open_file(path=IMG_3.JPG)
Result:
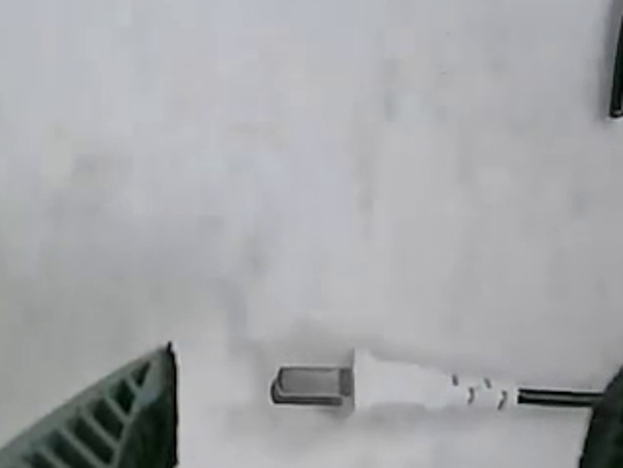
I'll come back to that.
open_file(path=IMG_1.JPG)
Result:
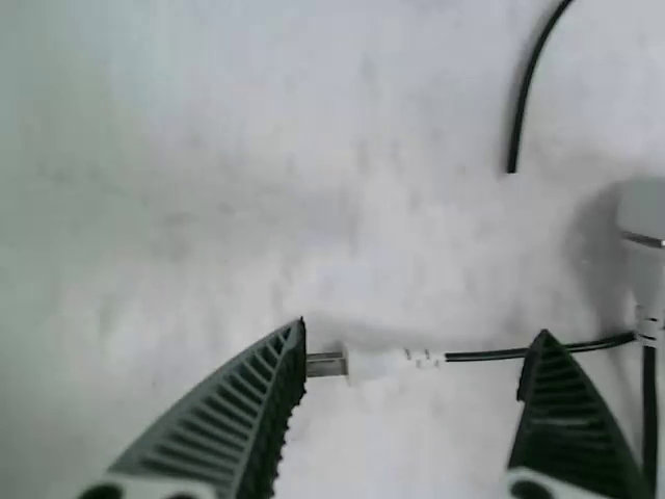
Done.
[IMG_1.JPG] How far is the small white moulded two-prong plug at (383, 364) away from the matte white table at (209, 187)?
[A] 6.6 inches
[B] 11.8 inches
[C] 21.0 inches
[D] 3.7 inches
[D]

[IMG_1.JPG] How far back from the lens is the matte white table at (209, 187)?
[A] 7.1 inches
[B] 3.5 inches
[A]

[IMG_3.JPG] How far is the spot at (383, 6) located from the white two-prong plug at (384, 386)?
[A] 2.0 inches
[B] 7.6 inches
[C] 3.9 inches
[C]

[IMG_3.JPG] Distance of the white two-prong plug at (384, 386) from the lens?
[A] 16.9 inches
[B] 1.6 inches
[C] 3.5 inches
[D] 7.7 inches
[D]

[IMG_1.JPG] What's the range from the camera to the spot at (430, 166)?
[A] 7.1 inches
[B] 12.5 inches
[A]

